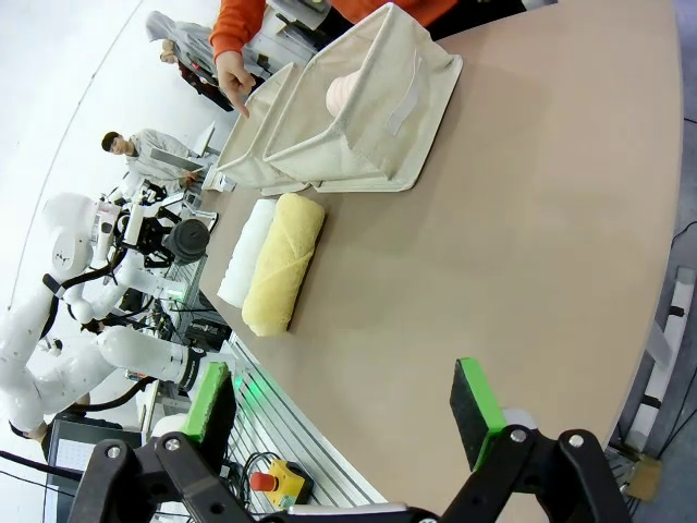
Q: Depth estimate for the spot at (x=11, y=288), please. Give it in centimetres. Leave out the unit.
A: 312.8
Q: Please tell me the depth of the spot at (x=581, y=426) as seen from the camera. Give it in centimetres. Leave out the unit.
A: 23.2
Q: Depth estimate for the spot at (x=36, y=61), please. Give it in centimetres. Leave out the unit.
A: 288.1
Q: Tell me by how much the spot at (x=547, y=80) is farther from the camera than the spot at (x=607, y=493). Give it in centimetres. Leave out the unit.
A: 28.1
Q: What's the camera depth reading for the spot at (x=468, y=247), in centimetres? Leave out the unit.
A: 37.9
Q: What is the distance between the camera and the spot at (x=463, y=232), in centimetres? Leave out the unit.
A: 39.1
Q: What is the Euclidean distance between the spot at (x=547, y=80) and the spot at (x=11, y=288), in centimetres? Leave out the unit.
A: 476.2
